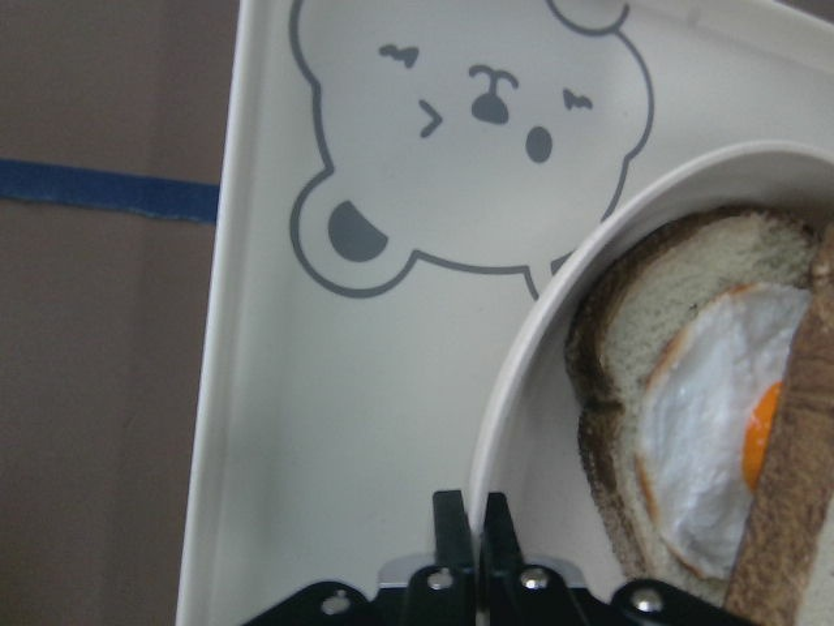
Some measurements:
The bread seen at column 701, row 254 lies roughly 103 mm from the fingertips.
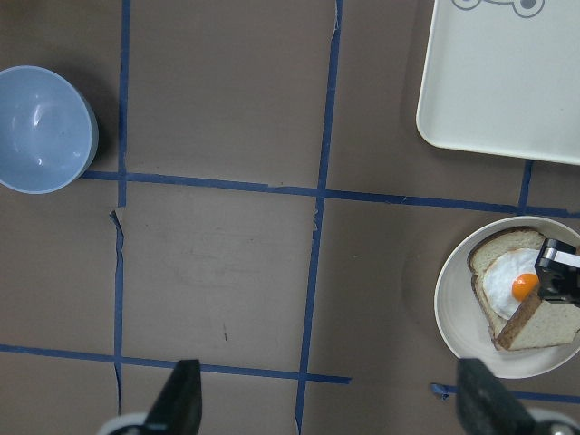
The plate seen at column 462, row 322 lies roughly 417 mm from the fingertips.
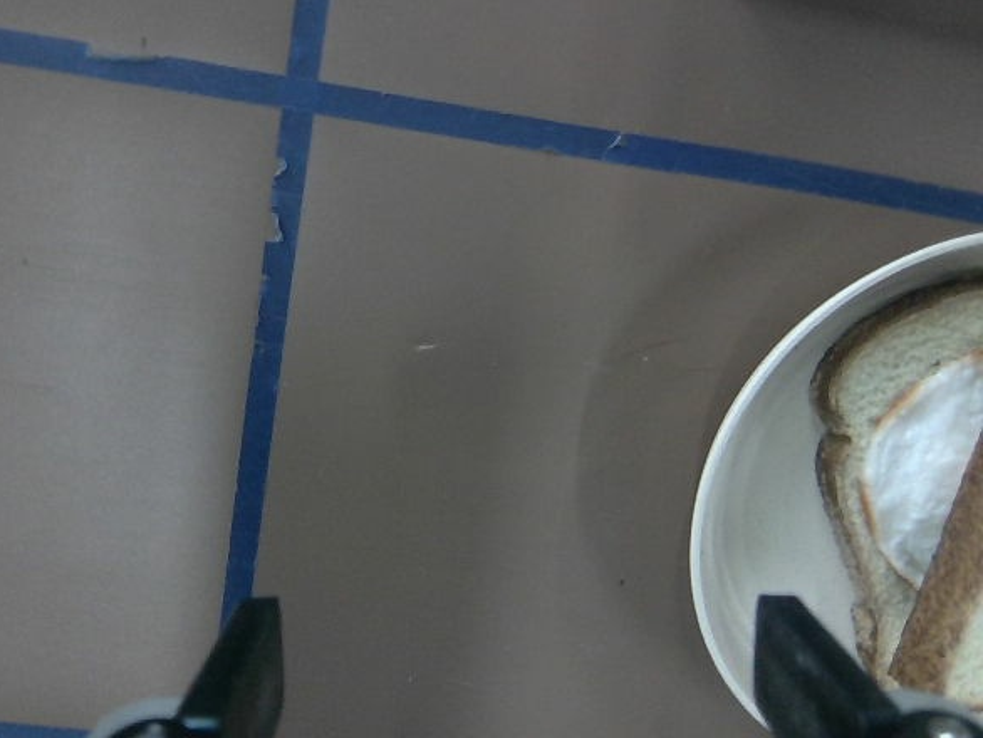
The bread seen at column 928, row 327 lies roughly 175 mm from the fingertips.
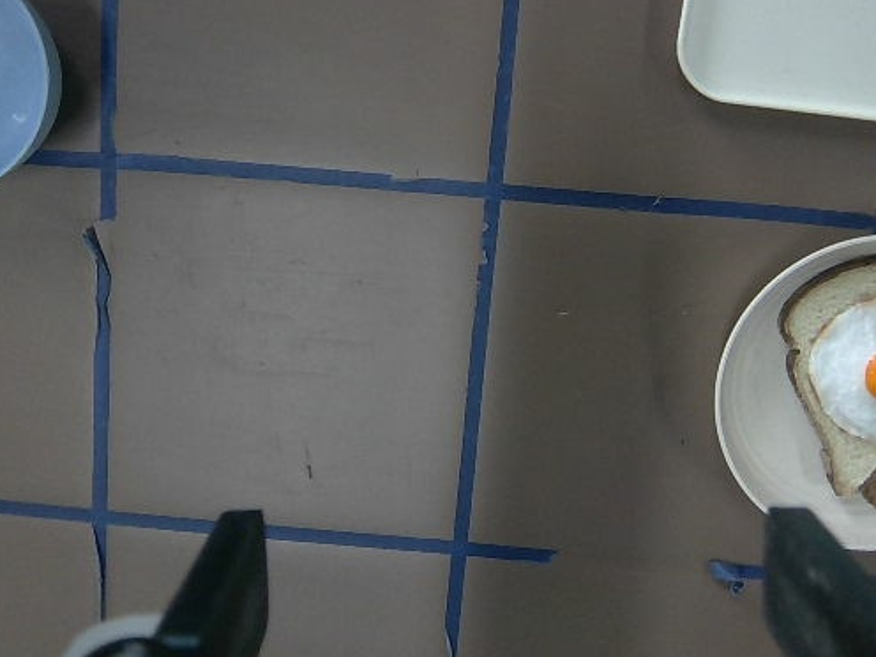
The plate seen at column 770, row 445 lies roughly 418 mm from the fingertips.
